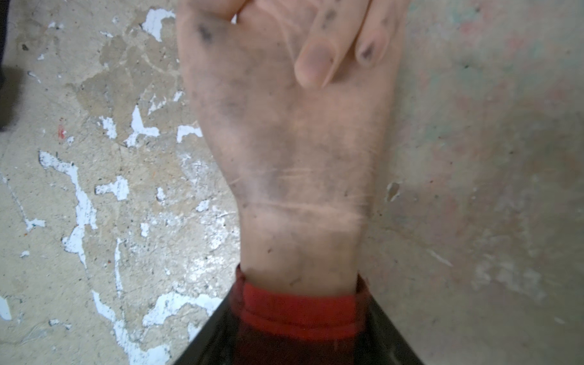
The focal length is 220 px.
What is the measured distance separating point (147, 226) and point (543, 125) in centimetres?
20.6

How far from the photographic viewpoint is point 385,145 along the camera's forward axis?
105 millimetres

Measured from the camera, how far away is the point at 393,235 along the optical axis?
0.106 meters

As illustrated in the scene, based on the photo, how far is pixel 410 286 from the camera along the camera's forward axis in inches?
4.14

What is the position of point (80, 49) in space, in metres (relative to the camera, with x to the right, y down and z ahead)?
(-0.130, -0.077, 0.134)

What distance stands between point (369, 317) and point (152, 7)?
18.3 centimetres

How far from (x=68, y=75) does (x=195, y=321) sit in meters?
0.160

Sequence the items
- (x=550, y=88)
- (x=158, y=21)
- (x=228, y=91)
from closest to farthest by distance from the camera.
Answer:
(x=228, y=91) → (x=550, y=88) → (x=158, y=21)

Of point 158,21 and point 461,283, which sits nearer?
point 461,283

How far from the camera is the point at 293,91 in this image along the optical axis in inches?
2.75

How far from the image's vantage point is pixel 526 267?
0.317ft

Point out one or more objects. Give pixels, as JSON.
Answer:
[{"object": "red cuff", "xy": [299, 307]}]

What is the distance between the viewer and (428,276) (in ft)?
0.340

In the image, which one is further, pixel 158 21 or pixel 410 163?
pixel 158 21

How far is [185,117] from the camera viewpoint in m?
0.123

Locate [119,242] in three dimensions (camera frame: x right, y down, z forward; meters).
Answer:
(-0.104, 0.033, 0.133)

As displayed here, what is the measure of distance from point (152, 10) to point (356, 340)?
0.185 m

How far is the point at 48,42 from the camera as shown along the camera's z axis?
0.454 ft
